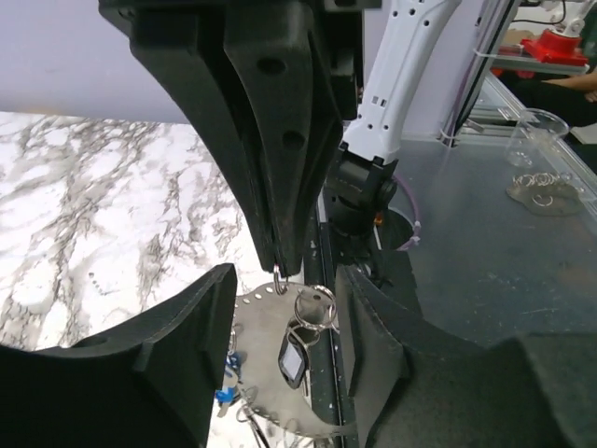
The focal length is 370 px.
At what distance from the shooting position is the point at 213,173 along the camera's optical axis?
626 mm

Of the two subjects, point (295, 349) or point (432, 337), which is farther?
point (295, 349)

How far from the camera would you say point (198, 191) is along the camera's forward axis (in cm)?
59.0

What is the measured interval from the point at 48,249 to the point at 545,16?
148.2 centimetres

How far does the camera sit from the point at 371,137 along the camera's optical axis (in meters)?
0.428

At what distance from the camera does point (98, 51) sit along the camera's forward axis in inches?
25.27

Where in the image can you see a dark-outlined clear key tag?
[296, 353]

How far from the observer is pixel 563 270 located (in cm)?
55.7

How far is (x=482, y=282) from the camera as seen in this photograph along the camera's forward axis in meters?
0.524

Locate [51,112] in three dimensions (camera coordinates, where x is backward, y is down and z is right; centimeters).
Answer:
(-71.7, -23.0, -49.6)

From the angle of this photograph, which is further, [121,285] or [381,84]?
[121,285]

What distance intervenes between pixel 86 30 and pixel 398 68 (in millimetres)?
548

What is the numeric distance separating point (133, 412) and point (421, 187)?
65.9cm

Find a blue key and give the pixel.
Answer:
(224, 394)

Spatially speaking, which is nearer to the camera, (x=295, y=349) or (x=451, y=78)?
(x=295, y=349)

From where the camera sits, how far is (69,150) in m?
0.627

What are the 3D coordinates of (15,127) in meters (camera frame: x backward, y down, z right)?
(-0.655, -0.183, -0.519)

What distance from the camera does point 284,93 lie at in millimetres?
109
